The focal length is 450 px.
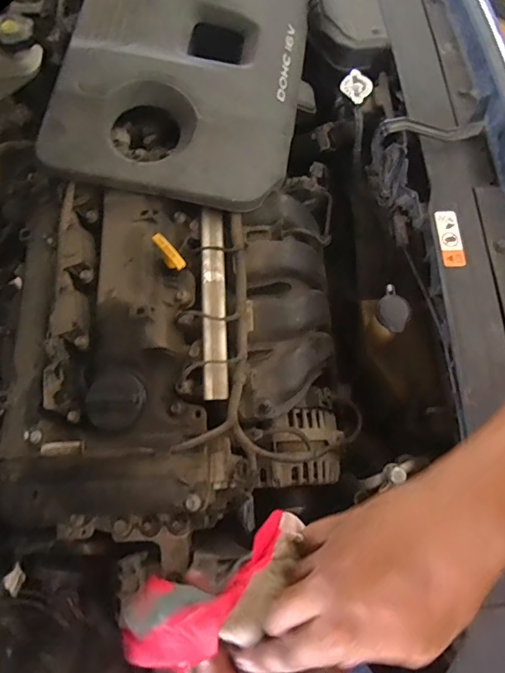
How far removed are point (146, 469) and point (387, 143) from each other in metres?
0.501

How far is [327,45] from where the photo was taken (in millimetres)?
665

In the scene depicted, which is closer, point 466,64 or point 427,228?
point 427,228

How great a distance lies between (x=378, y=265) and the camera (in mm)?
681

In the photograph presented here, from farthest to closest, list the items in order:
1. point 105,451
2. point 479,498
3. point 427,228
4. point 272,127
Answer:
point 272,127 → point 427,228 → point 105,451 → point 479,498

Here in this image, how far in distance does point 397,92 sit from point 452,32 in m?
0.131

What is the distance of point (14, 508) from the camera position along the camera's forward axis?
1.731 ft

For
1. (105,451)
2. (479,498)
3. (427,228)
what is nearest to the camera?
(479,498)

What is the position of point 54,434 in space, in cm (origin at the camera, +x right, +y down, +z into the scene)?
(-21.9, 10.8, 51.9)

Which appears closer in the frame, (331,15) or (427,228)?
(427,228)

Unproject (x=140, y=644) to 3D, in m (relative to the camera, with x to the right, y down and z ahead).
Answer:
(-0.074, 0.205, 0.317)

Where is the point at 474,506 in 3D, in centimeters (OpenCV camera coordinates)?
(11.9, 9.1, 24.0)

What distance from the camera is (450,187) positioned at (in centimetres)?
56.0

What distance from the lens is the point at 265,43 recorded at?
636 mm

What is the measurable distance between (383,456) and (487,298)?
31.9 centimetres

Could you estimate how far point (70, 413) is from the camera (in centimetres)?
52.4

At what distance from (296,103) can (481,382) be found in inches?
18.54

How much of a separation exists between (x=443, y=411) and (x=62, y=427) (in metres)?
0.467

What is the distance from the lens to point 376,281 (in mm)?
690

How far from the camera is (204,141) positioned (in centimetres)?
57.6

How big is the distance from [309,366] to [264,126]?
1.091 feet

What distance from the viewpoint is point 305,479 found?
1.926ft
